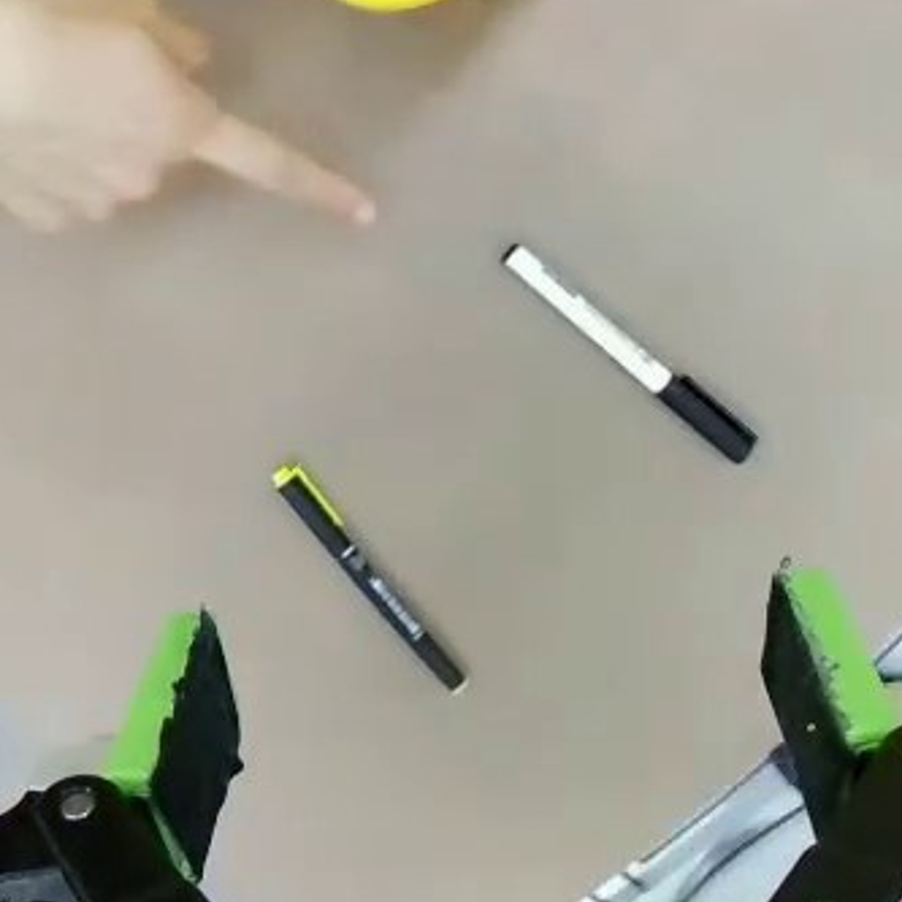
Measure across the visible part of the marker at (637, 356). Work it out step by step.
Physical span: about 13.6 cm
Opposite edges: (510, 246), (748, 452)
Apparent span = sqrt((748 - 510)^2 + (452 - 246)^2) = 315 px
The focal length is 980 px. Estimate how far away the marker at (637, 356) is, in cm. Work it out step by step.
Distance = focal length * physical span / apparent span = 980 * 13.6 / 315 = 42.3 cm
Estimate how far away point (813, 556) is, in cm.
41.9
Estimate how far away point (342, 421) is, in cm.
43.4
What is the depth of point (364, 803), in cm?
45.8
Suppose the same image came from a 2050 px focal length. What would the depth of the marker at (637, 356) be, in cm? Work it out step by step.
Distance = focal length * physical span / apparent span = 2050 * 13.6 / 315 = 88.5 cm
